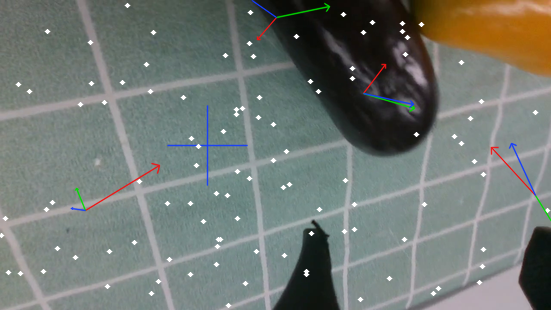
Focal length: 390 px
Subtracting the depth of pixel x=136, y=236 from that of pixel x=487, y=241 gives 10.7 cm.
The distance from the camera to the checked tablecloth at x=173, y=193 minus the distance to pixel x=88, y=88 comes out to 2.8 cm.
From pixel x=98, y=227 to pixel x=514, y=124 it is 23.7 cm.
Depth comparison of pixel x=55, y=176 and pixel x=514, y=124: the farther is pixel x=514, y=124.
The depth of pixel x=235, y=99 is 16.4 cm.
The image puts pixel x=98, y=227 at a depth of 16.2 cm.
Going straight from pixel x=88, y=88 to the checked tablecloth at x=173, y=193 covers 5.4 cm.
